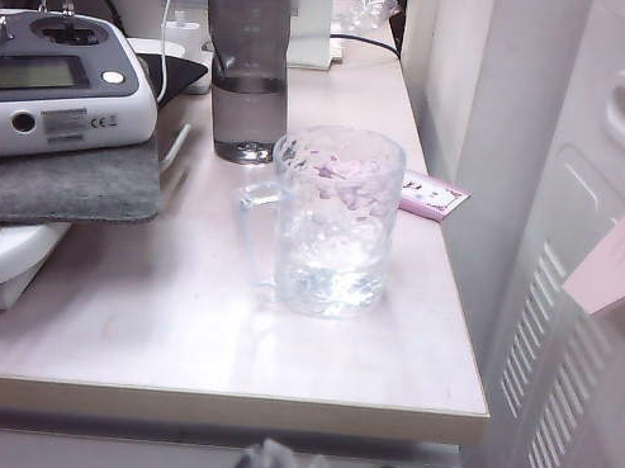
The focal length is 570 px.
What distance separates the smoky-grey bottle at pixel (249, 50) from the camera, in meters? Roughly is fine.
About 0.49 m

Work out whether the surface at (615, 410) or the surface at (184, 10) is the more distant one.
The surface at (184, 10)

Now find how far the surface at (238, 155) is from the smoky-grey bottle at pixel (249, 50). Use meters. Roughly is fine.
About 0.10 m

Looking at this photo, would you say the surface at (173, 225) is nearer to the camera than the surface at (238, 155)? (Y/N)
Y

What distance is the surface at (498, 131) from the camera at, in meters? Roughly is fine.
About 0.53 m

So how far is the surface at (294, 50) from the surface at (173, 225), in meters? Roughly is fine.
About 0.45 m

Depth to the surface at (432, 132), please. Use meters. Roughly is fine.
About 0.70 m

